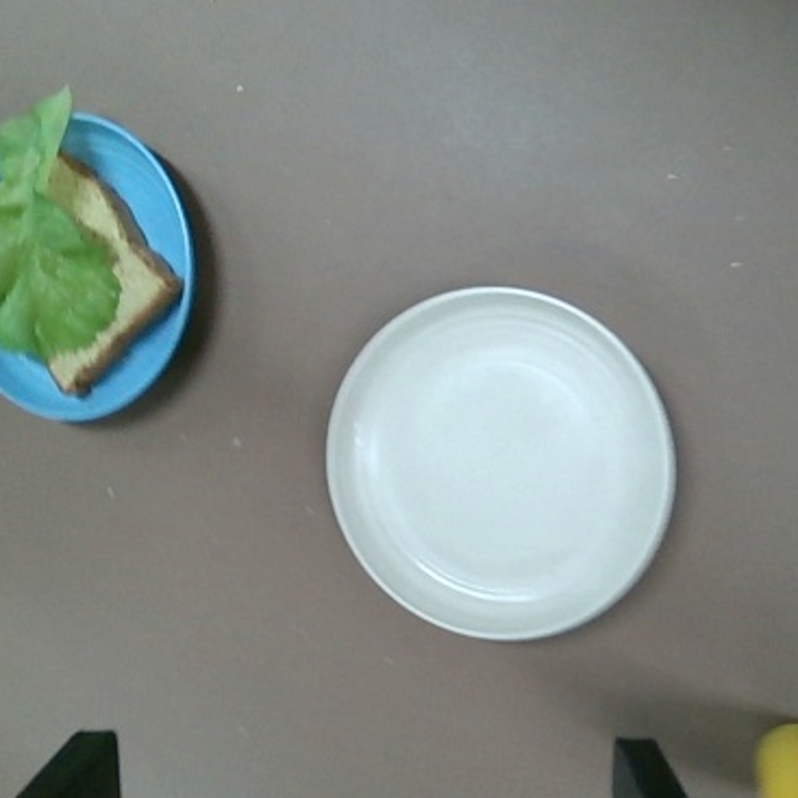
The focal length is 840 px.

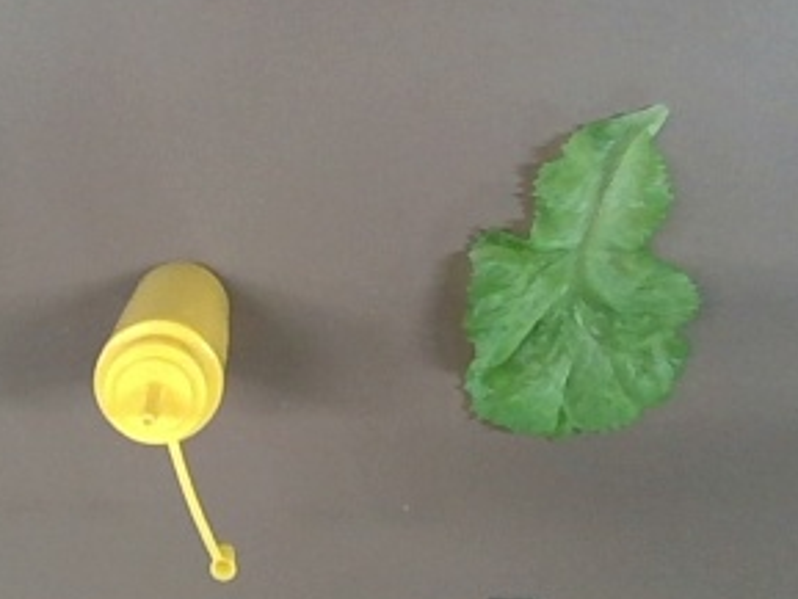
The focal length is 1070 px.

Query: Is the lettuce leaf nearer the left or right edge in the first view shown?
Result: Left.
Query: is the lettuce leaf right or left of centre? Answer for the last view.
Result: Right.
